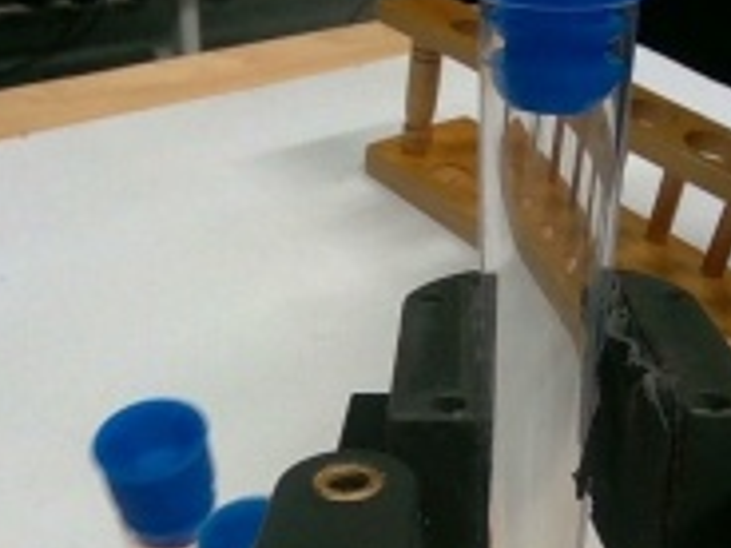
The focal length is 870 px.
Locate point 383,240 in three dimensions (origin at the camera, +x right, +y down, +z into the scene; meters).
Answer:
(0.009, -0.015, 0.385)

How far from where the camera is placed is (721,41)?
107.7cm

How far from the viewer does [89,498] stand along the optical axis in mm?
263

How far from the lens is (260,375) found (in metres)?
0.310

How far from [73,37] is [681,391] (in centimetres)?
222.9

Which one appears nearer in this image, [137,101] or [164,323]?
[164,323]

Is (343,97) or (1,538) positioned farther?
(343,97)

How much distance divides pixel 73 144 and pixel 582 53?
0.408 m

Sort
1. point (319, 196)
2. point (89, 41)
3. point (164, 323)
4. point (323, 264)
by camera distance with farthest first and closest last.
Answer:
1. point (89, 41)
2. point (319, 196)
3. point (323, 264)
4. point (164, 323)

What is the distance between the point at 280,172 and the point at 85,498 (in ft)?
0.672

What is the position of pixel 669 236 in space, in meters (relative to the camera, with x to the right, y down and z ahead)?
(0.134, -0.017, 0.368)

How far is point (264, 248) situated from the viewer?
1.229 ft

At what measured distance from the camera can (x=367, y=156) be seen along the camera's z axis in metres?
0.426

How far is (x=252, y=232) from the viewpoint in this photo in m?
0.385

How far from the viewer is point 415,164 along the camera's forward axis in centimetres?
41.2

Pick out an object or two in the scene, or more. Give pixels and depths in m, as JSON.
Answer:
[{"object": "blue-capped test tube", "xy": [542, 275], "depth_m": 0.073}]

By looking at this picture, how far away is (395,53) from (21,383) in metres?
0.390

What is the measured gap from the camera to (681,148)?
28.6cm
